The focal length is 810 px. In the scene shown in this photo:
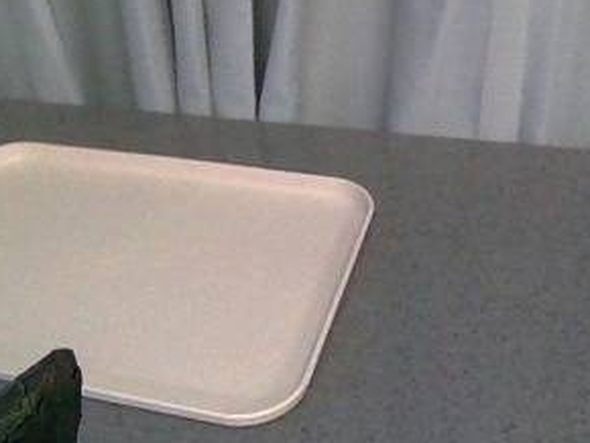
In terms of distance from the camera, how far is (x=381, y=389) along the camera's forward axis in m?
0.429

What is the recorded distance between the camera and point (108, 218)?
0.582 m

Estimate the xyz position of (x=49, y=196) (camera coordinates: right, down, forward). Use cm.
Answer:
(-18.1, -1.9, 61.4)

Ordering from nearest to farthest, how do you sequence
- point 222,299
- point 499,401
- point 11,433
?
point 11,433
point 499,401
point 222,299

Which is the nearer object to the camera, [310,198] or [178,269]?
[178,269]

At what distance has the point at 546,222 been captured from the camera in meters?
0.551

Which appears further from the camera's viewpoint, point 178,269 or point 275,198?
point 275,198

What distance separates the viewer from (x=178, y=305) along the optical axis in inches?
19.51

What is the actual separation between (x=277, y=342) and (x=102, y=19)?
1.178 feet

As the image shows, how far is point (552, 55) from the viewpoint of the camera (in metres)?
0.581

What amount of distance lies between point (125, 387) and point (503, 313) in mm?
218

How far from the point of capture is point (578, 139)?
626 mm

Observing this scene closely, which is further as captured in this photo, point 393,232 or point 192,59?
point 192,59

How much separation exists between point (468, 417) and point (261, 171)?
266 mm

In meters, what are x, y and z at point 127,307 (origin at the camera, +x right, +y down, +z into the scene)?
(-0.100, 0.052, 0.497)

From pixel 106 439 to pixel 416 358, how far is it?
0.547ft

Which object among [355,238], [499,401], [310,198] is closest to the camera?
[499,401]

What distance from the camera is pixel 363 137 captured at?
0.671m

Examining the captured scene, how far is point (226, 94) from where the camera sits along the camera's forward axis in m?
0.674

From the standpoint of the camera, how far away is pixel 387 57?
62.8 cm

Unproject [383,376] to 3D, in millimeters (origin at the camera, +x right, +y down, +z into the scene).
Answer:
(48, 83, 436)

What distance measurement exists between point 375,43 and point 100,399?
344mm

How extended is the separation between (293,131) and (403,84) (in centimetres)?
10.9
